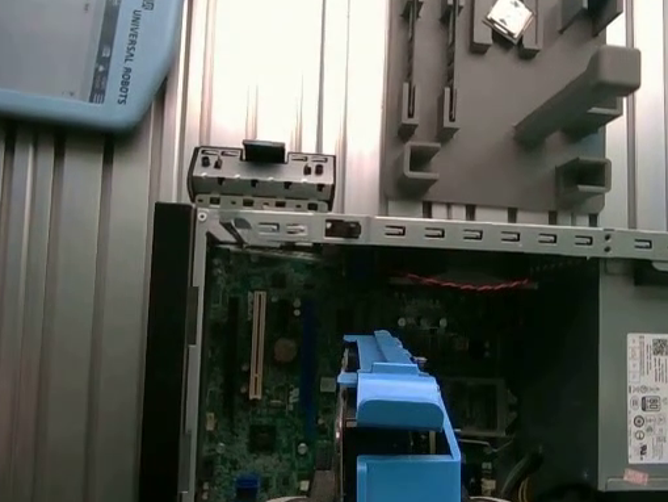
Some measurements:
If you measured from the camera, would the blue rail located at x=403, y=468 or the power supply located at x=650, y=404 be closer?
A: the blue rail
B: the power supply
A: the blue rail
What's the depth of the grey parts holder located at x=512, y=79 in this frame?
A: 477 millimetres
B: 3982 millimetres
C: 968 millimetres
D: 1963 millimetres
A: 477 millimetres
What's the depth of pixel x=211, y=28 in this frame?
A: 1732 millimetres
B: 1122 millimetres
C: 471 millimetres
D: 727 millimetres
C: 471 millimetres
